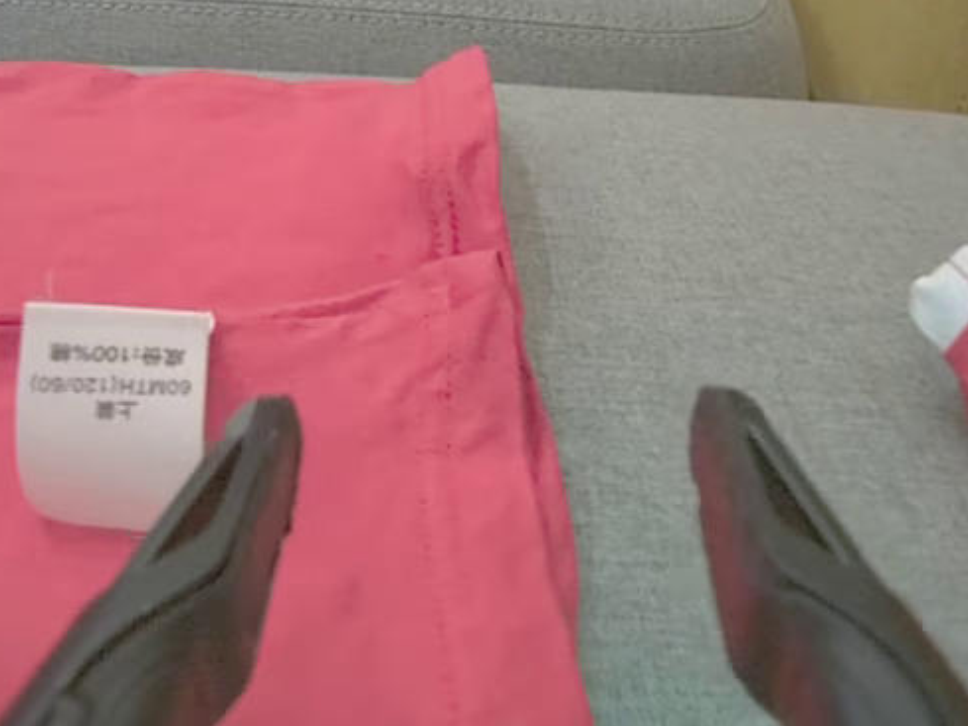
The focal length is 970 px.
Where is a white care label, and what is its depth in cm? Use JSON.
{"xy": [113, 359], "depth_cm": 13.8}
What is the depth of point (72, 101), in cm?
25.8
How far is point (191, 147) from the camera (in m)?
0.240
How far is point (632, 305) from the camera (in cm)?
20.6
